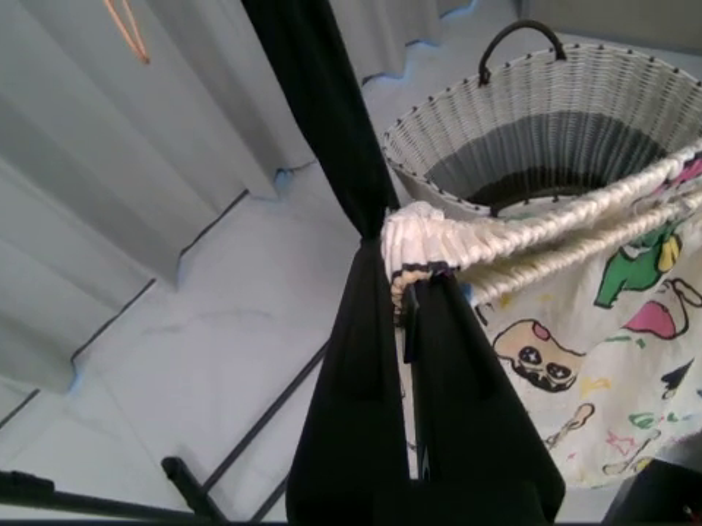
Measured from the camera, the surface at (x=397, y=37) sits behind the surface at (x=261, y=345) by 35 centimeters.
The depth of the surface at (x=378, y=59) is 159 centimeters.
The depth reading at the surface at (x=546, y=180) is 107 centimeters.
